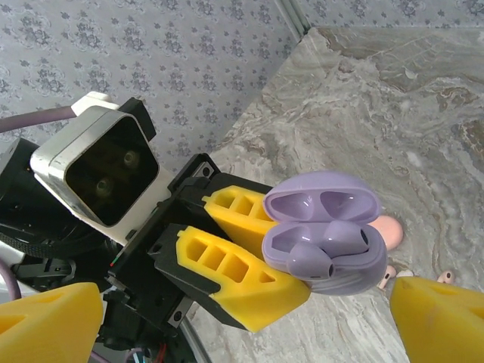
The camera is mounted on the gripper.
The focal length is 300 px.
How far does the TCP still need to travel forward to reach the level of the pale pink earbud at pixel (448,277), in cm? 19.5 centimetres in the pointing direction.
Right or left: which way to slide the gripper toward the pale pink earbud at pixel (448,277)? Should be right.
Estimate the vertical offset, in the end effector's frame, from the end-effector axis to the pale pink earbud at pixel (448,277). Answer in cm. Shift 18.0 centimetres down.
